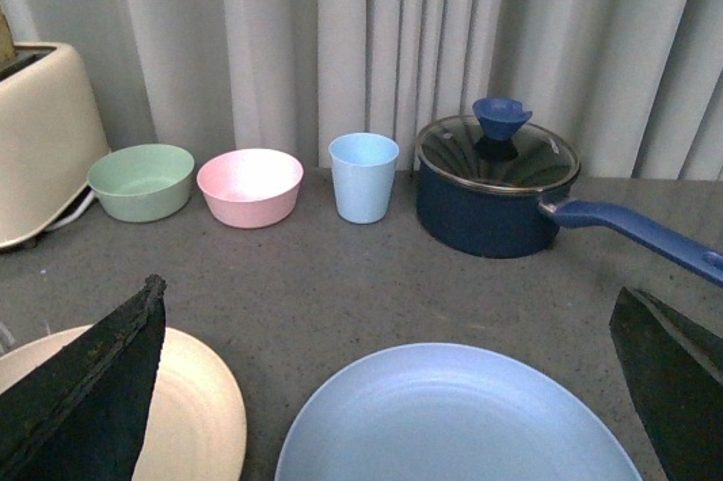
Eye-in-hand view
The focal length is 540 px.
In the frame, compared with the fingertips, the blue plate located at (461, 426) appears lower.
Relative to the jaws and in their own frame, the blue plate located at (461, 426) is 7.8cm right, 27.0cm down and 16.7cm forward.
